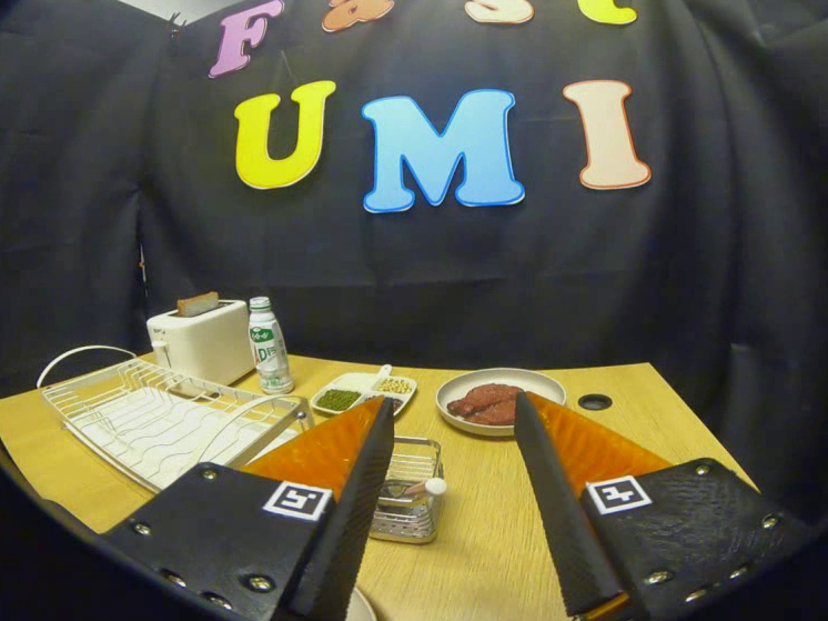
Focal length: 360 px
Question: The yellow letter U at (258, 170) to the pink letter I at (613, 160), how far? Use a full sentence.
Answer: The 3D distance between the yellow letter U at (258, 170) and the pink letter I at (613, 160) comes to 84.4 cm.

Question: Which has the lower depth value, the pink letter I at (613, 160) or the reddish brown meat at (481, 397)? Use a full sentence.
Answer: Between the pink letter I at (613, 160) and the reddish brown meat at (481, 397), the one more in the foreground is the reddish brown meat.

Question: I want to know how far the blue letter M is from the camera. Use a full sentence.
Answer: Seen from the camera, the blue letter M lies at a depth of 74.5 cm.

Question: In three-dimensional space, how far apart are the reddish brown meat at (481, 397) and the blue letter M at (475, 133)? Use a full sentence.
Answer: The blue letter M at (475, 133) lies at a distance from the reddish brown meat at (481, 397) of about 59.7 cm.

